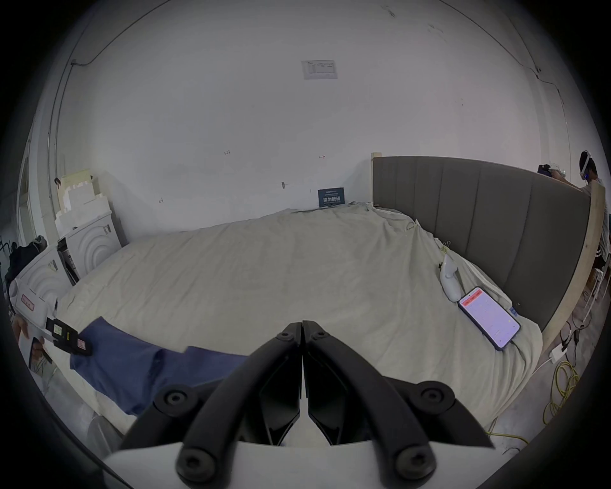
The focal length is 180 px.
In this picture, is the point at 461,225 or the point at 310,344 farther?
the point at 461,225

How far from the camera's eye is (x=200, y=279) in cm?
51.8

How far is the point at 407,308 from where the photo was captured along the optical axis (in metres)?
0.330

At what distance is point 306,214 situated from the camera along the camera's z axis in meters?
1.034

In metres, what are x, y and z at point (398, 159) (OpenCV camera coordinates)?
(0.428, -0.391, 0.704)

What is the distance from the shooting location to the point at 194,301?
0.426 metres

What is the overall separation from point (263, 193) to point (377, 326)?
106.1 centimetres

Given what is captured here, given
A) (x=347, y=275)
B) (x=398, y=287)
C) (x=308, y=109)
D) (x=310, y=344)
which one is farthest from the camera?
(x=308, y=109)

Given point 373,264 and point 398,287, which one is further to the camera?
point 373,264

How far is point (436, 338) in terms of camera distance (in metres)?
0.248

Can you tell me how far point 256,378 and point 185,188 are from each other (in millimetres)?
1406

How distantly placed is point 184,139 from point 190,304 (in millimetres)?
1155

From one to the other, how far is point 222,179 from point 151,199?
0.672 metres

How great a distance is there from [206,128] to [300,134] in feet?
2.103

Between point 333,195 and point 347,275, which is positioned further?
point 333,195

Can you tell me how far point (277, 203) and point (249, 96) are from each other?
2.487 feet

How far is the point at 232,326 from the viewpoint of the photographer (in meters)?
0.351

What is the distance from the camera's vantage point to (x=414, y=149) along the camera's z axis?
106.5 cm

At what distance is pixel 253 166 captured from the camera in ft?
3.508

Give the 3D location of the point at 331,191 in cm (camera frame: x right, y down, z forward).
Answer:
(17.0, -35.8, 117.5)

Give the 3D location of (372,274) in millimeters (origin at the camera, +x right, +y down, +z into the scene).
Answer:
(173, 77, 445)

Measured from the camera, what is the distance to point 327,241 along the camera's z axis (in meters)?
0.652

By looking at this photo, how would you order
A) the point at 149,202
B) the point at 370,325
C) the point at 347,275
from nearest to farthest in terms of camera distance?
the point at 370,325 → the point at 347,275 → the point at 149,202
